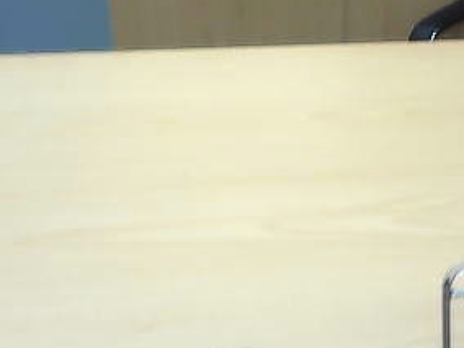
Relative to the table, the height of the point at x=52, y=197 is zero centimetres.
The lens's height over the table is thirty-six centimetres.
